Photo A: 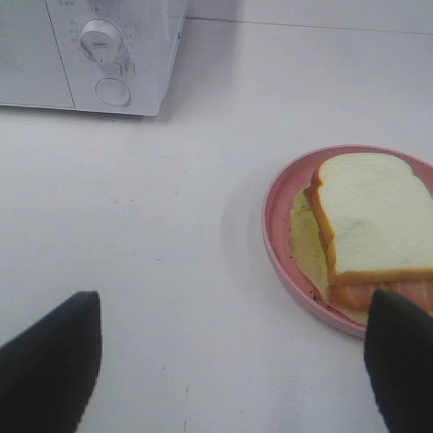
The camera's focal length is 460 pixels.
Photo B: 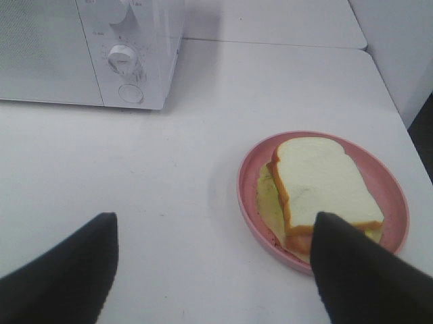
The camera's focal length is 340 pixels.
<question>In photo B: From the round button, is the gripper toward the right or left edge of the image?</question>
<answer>right</answer>
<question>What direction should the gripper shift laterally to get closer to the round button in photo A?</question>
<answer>left</answer>
